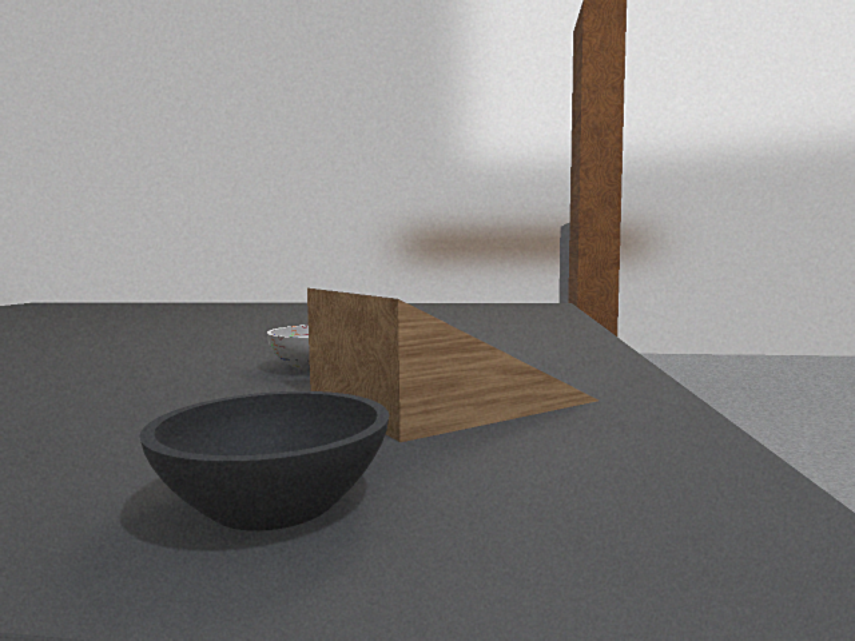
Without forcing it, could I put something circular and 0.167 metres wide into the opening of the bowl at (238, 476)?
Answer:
No.
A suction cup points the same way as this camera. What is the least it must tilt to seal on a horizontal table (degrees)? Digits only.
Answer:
83
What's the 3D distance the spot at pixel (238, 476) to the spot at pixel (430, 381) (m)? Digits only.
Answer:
0.137
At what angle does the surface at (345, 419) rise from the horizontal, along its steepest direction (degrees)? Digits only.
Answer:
66
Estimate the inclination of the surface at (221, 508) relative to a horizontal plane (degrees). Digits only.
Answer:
52
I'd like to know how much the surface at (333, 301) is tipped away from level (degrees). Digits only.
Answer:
90
